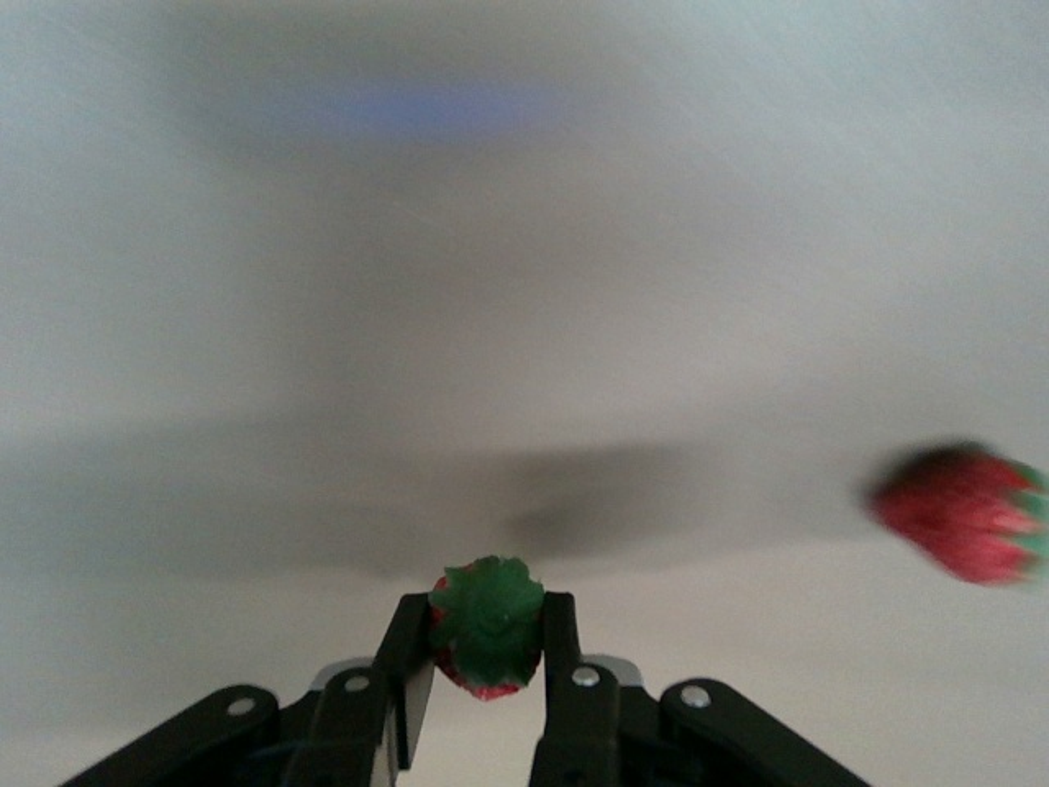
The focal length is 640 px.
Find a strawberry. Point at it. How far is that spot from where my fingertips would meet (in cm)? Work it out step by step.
Where the fingertips would meet: at (486, 627), depth ≈ 16.4 cm
Strawberry: at (485, 602), depth ≈ 14.7 cm
Forward = object depth − fingertip depth = 14.7 − 16.4 = -1.7 cm
Right of the fingertips ≈ 0.1 cm
Down from the fingertips ≈ -1.2 cm
Distance = √(forward² + right² + down²) = √((-1.7)² + 0.1² + (-1.2)²) = 2.1 cm
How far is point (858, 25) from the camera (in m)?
0.119
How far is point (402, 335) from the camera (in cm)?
15.5
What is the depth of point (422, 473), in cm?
17.5
